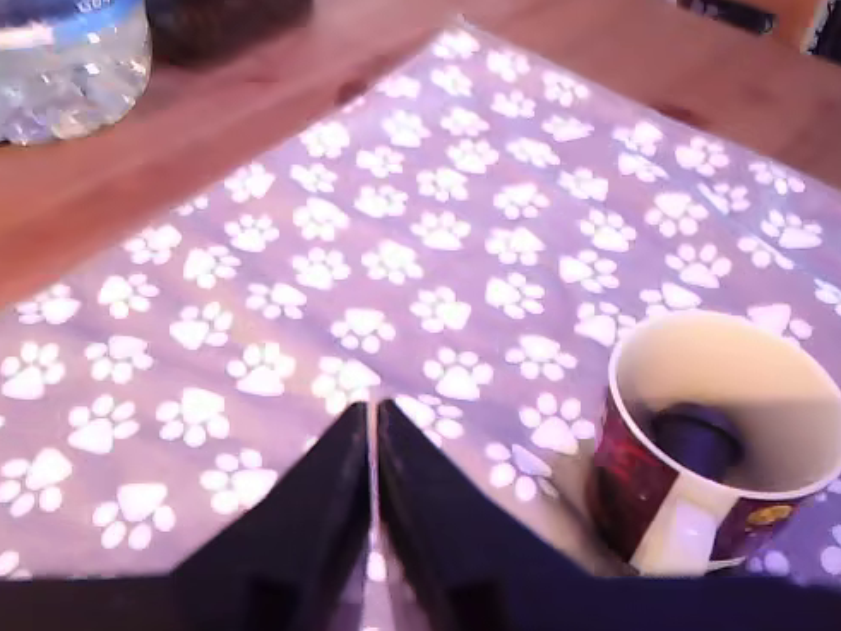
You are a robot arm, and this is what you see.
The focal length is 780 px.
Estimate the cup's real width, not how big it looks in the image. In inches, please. Around 4.0 inches
